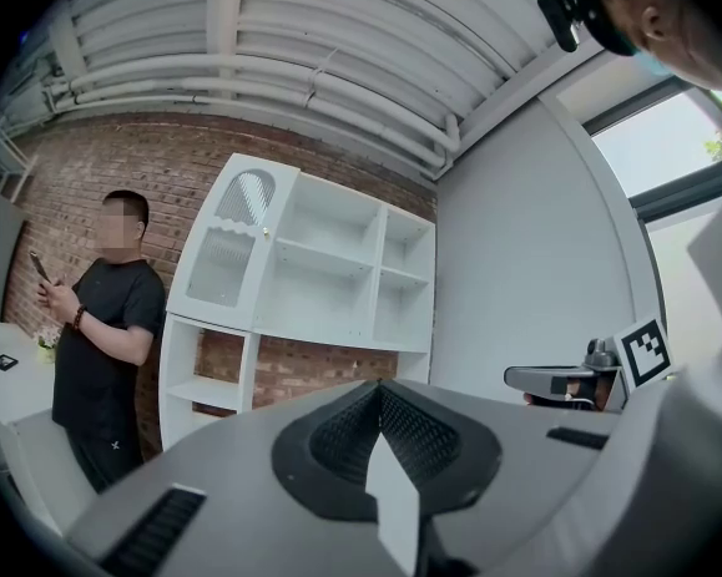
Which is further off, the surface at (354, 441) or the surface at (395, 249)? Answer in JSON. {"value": "surface at (395, 249)"}
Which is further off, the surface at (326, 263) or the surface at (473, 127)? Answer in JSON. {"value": "surface at (473, 127)"}
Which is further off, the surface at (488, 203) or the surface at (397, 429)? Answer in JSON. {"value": "surface at (488, 203)"}
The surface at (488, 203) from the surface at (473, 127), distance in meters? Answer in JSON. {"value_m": 0.600}
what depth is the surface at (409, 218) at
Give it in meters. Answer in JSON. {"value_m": 0.864}
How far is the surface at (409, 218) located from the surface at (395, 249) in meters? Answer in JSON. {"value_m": 0.249}
